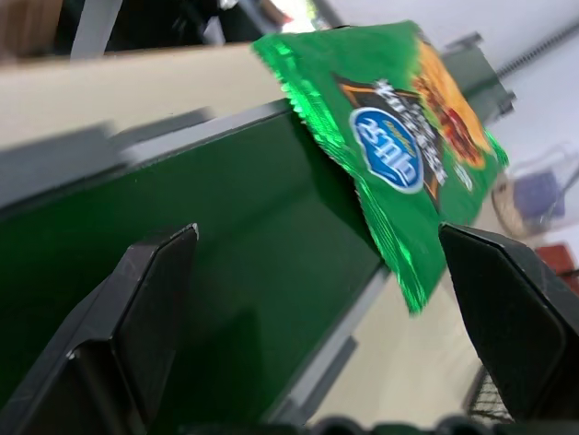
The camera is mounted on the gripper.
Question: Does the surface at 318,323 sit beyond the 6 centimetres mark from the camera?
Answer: yes

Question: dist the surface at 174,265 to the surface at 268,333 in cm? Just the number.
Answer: 5.1

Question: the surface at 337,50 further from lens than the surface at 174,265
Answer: yes

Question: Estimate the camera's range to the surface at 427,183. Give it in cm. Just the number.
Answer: 18.7

